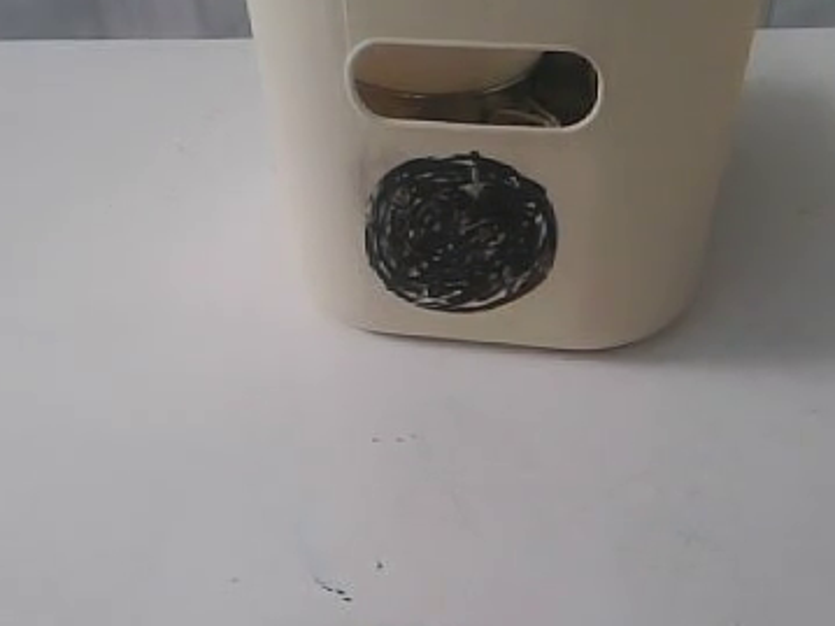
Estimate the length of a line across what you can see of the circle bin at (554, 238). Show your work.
Real size ≈ 15.1 cm
Edges: (273, 127), (731, 127)
Size in the image = 731 - 273 = 458 px
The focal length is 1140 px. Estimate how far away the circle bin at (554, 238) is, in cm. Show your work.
Distance = focal length · real size / size in the image = 1140 · 15.1 / 458 = 37.6 cm
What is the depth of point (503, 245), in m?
0.389
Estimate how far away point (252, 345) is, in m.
0.436
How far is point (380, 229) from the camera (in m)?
0.397
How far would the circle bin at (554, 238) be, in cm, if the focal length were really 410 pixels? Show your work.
Distance = focal length · real size / size in the image = 410 · 15.1 / 458 = 13.5 cm
